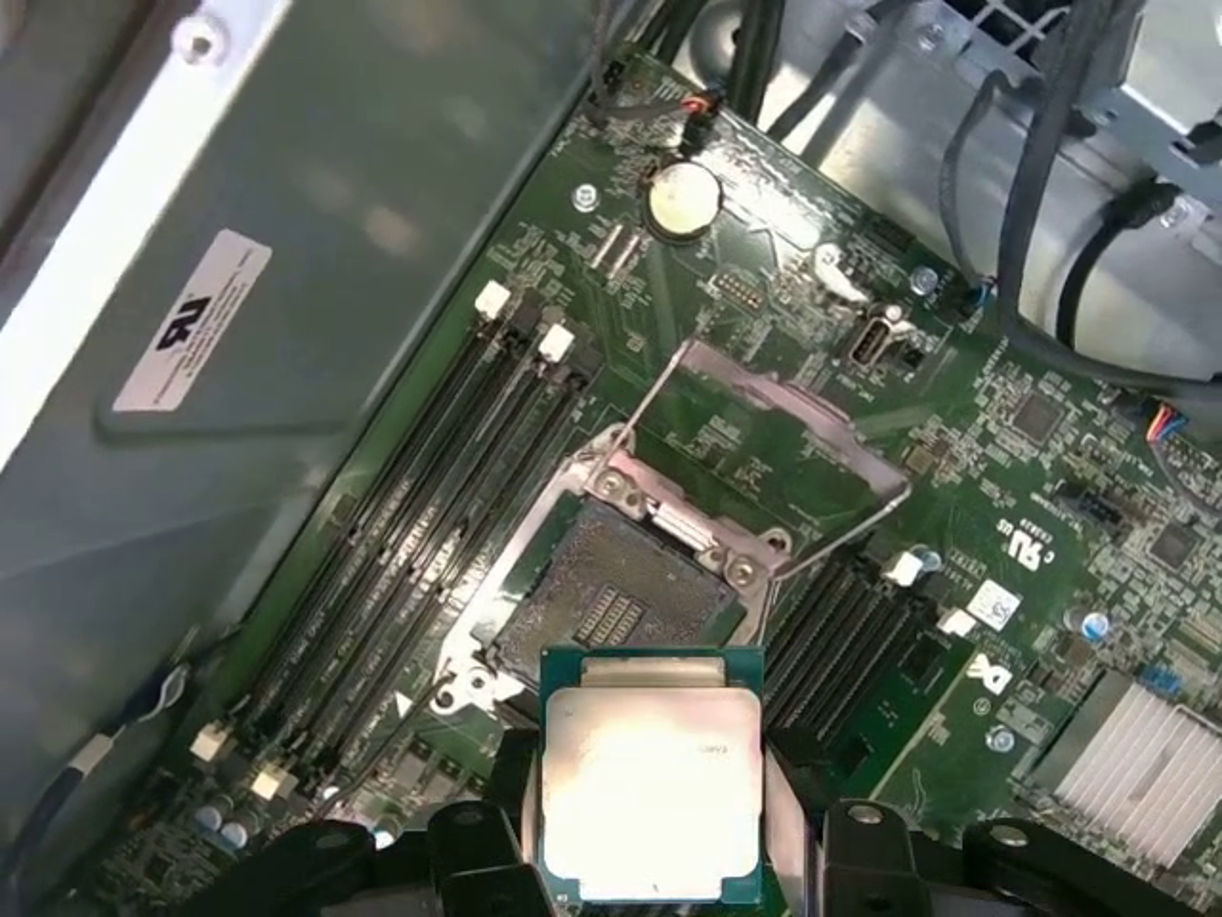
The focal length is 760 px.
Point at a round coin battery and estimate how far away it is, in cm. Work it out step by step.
Location: (678, 197)
Edge pixels: (683, 161), (683, 237)
Span in the image = 237 - 161 = 76 px
Physical span ≈ 2.1 cm
Distance from the camera = focal length × physical span / span in the image = 760 × 2.1 / 76 = 21.0 cm
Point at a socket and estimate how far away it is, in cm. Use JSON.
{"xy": [615, 583], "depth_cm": 22.4}
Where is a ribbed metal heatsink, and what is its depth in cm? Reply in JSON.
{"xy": [1146, 755], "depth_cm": 22.3}
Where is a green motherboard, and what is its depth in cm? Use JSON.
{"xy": [1127, 612], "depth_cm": 23.0}
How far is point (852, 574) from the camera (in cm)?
22.3
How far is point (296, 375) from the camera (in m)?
0.16
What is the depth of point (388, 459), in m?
0.22
